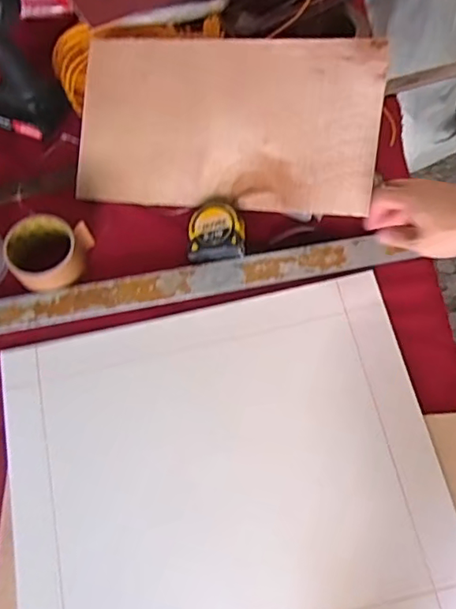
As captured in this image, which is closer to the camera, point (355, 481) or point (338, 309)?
point (355, 481)

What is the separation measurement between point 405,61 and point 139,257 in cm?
103.6

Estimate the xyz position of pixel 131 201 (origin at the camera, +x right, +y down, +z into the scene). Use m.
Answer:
(-0.123, -0.129, 0.735)

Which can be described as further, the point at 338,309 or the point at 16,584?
the point at 338,309

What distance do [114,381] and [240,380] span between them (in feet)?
0.492

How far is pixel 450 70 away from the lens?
81.4 centimetres

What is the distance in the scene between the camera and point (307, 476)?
0.605 metres

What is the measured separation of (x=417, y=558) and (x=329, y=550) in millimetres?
90

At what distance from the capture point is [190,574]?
0.549 meters

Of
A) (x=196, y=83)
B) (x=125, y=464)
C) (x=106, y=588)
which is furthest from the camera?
(x=196, y=83)

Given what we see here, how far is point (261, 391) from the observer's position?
2.120ft

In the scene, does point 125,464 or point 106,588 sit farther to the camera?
point 125,464

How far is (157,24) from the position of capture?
0.774m

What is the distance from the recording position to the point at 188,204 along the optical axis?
72.0 centimetres

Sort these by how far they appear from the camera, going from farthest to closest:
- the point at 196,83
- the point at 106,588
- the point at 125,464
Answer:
the point at 196,83 → the point at 125,464 → the point at 106,588

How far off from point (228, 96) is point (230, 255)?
19.6 centimetres

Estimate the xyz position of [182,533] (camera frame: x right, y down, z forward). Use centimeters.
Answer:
(-4.9, 24.9, 57.9)

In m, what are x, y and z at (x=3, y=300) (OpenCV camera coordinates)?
(-0.270, -0.002, 0.685)

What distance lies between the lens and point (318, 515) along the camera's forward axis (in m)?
0.581

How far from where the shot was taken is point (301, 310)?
2.172ft

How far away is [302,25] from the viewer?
77.9 cm

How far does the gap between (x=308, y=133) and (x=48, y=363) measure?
41.0cm

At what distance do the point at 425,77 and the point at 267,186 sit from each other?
317 mm
